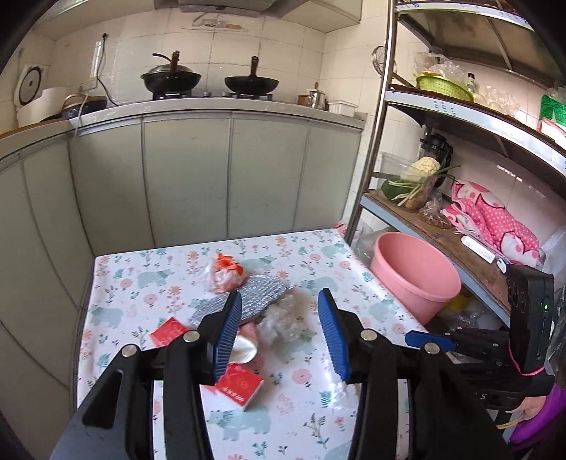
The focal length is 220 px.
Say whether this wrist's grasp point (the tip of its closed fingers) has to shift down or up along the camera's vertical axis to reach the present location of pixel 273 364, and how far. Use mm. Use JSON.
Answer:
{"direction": "down", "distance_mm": 114}

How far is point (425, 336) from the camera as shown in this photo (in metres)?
0.178

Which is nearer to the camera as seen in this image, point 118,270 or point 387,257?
point 118,270

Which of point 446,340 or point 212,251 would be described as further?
point 212,251

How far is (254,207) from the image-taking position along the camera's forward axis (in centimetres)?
112.7

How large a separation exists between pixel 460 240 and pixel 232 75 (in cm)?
154.1

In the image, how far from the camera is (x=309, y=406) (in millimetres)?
188

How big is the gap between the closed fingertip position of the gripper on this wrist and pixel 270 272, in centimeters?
24.4

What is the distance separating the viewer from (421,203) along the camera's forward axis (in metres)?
0.618

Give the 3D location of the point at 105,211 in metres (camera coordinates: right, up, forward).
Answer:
(-0.817, 0.135, 0.767)

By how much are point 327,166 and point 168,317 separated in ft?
3.718

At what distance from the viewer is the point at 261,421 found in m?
0.168

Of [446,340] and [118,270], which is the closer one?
[446,340]

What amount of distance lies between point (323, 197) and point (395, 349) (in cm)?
126.9

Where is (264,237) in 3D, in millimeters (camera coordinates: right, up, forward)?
(-34, 6, 439)

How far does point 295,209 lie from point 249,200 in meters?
0.293

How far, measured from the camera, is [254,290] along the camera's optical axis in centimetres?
29.8

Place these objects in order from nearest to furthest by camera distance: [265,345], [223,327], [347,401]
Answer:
[223,327], [347,401], [265,345]

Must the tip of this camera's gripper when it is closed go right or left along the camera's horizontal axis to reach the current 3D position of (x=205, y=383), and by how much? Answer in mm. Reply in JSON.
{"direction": "left", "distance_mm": 28}

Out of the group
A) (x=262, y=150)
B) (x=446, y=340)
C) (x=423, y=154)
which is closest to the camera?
(x=446, y=340)

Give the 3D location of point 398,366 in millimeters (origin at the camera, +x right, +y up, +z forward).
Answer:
(44, -48, 64)

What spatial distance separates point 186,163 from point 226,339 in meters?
0.944

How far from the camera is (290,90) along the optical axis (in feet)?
4.395

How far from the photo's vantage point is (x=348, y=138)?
1.121m

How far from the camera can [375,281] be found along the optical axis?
370 millimetres

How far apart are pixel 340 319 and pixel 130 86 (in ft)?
5.332

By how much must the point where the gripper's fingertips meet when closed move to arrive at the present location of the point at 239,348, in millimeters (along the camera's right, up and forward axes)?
(-41, -71, 63)
